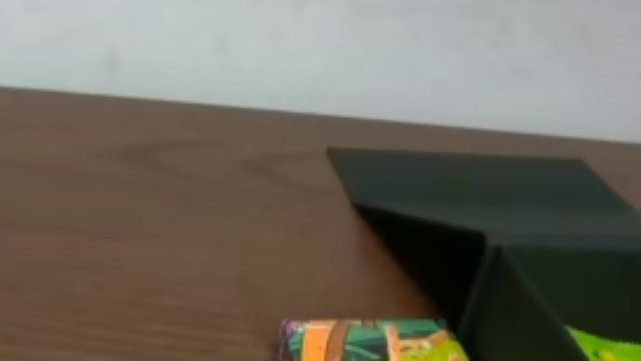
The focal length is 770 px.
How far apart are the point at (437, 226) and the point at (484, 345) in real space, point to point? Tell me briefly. roughly 107 mm
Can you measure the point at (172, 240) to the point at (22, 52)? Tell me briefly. ~258 mm
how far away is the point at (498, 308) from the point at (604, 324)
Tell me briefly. Estimated: 60 mm.
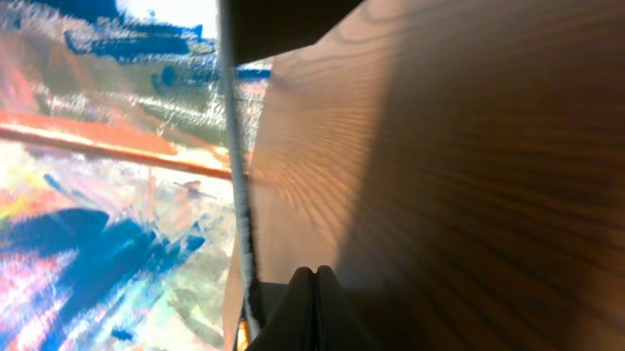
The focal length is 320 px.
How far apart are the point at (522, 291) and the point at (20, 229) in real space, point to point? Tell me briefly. roughly 1106 mm
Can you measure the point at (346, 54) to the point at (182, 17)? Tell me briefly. ~664 mm
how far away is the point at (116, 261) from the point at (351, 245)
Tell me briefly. Estimated: 895 mm.
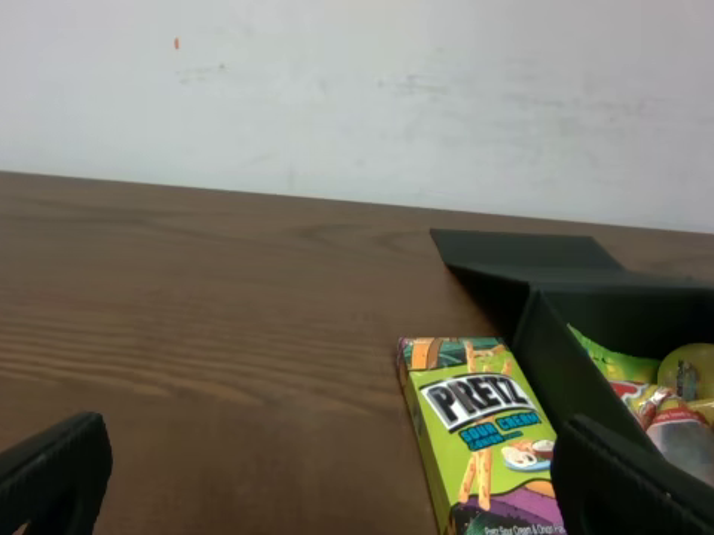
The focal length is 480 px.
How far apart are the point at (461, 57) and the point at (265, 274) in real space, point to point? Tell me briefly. roughly 328 mm
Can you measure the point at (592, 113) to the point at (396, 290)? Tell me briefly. ~334 mm
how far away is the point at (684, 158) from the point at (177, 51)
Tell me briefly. Estimated: 614 mm.
